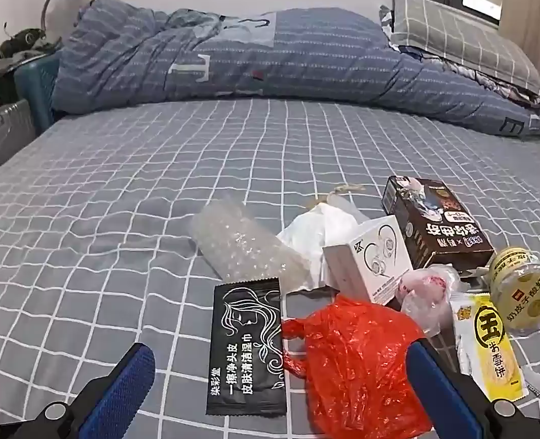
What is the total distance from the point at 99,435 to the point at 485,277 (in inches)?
15.99

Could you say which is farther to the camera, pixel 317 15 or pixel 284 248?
pixel 317 15

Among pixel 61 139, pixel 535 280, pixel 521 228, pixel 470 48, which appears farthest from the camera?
pixel 470 48

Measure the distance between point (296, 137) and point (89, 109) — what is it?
706 millimetres

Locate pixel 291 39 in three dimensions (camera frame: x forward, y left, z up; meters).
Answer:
(0.813, -0.059, 0.535)

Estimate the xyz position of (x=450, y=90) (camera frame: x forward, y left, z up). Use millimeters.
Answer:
(822, -565, 435)

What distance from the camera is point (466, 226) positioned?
0.32m

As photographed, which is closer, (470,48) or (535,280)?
(535,280)

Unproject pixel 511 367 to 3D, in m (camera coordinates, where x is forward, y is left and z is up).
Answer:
(0.198, -0.223, -0.127)

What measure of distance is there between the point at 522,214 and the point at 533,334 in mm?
306

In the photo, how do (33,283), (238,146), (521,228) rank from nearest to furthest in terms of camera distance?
(33,283) → (521,228) → (238,146)

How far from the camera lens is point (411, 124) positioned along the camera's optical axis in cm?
82.1

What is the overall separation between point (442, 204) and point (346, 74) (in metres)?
0.63

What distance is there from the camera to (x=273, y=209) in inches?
16.31

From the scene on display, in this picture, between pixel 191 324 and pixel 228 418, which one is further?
pixel 191 324

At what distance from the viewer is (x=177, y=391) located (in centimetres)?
20.5

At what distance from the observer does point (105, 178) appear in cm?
49.8

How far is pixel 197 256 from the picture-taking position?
0.34m

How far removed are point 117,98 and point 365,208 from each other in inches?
33.29

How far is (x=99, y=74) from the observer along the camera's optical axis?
2.565ft

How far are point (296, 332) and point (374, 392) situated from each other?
0.09 meters

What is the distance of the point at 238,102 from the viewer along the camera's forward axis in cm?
89.5

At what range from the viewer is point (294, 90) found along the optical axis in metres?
0.89
